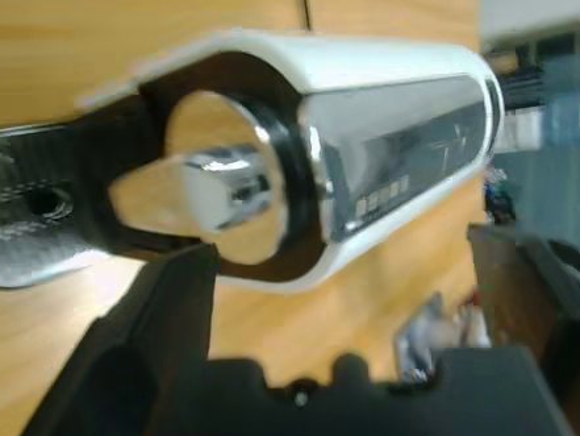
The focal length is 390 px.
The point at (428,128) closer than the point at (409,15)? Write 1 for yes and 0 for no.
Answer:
1
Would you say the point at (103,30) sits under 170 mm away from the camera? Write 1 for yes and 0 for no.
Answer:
0
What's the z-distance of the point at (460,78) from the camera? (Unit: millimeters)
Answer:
211 mm
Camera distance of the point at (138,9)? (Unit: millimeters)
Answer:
313 mm
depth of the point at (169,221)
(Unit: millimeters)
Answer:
152 mm
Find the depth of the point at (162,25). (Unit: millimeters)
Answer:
326 mm
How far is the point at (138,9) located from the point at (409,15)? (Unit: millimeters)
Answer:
447 mm
